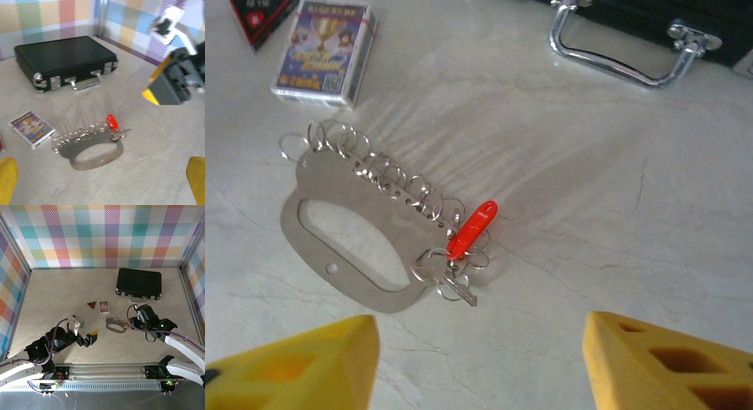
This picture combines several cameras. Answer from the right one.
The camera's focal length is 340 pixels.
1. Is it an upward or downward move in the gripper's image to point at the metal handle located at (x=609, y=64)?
Up
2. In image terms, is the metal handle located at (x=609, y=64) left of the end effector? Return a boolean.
False
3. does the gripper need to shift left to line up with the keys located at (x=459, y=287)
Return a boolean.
True
